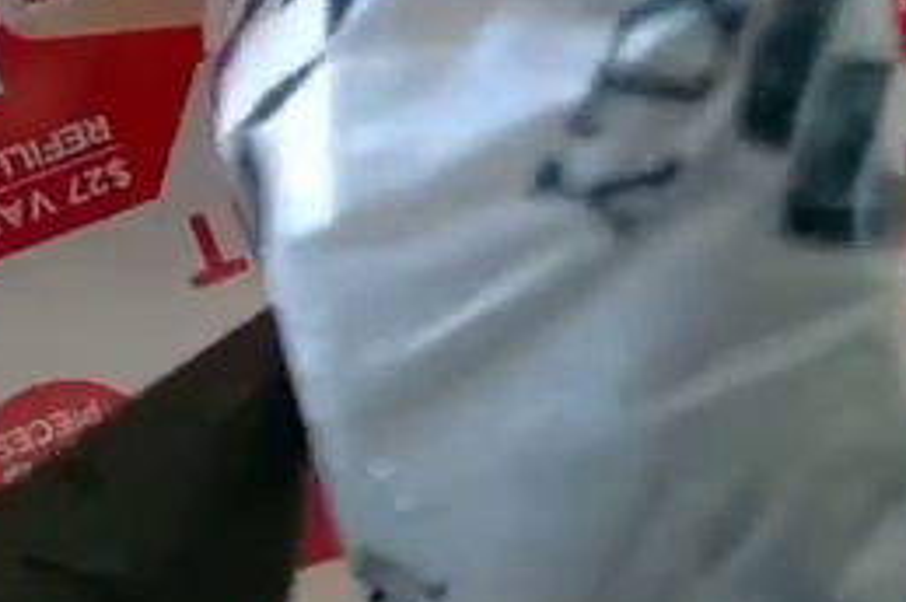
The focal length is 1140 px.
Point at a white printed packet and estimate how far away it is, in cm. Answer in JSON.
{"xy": [557, 22], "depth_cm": 6.1}
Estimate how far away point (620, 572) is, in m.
0.068
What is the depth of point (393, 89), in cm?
6.3
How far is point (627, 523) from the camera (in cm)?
6.7
